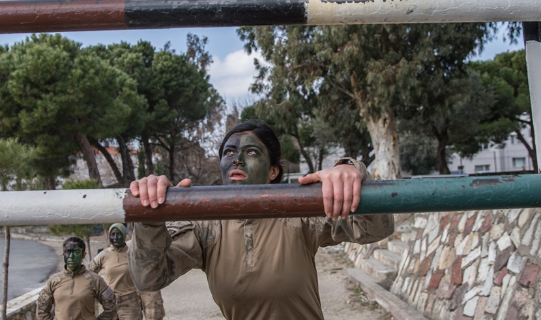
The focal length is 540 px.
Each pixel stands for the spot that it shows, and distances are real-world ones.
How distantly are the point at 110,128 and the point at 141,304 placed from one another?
48.3 feet

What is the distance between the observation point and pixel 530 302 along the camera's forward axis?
492cm

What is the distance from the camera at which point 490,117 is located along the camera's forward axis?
31336 mm

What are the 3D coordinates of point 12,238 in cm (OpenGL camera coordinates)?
(-1173, -354, -2427)

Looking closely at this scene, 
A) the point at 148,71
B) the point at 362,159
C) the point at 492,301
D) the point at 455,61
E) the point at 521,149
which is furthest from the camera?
the point at 521,149

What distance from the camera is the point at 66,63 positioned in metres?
19.0

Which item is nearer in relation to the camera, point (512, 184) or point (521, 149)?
point (512, 184)

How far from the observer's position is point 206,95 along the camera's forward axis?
100 feet

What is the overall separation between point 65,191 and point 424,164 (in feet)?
129

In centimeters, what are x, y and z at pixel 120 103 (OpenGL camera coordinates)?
(-596, 225, -2128)

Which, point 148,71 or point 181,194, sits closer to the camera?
point 181,194

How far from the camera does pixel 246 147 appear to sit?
2516 mm

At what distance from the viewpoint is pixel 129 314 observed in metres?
6.92

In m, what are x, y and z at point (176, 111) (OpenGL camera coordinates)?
(-5.00, 2.59, -28.55)

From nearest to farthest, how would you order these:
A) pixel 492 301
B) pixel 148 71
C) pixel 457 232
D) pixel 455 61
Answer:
pixel 492 301 < pixel 457 232 < pixel 455 61 < pixel 148 71

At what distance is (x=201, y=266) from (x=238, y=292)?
10.5 inches

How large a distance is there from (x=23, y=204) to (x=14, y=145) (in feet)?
26.3

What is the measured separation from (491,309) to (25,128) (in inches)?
669

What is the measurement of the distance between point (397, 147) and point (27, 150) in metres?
12.7

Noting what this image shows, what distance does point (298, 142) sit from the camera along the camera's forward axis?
37084mm

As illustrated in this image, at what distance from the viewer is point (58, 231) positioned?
11476mm

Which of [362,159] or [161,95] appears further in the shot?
[362,159]

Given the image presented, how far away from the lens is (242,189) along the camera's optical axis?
1.05 metres
